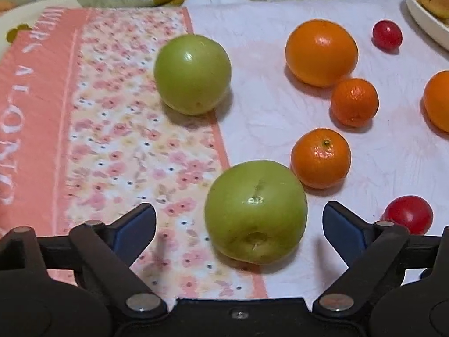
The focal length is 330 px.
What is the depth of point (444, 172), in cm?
21.8
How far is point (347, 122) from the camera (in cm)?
23.0
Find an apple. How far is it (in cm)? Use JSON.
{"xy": [256, 211], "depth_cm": 14.5}
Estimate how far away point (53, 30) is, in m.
0.292
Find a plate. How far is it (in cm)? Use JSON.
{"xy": [436, 29], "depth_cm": 30.8}
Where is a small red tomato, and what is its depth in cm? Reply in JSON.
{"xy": [411, 213], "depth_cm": 17.1}
